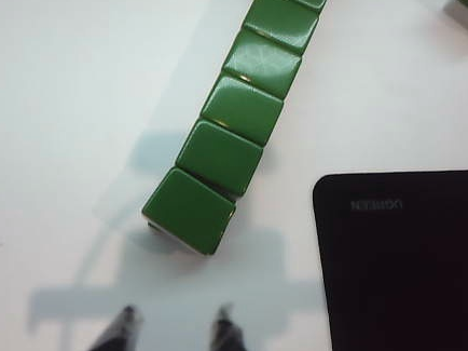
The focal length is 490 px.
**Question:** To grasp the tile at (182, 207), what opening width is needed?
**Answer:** 4.5cm

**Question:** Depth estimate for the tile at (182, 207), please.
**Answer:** 27.0cm

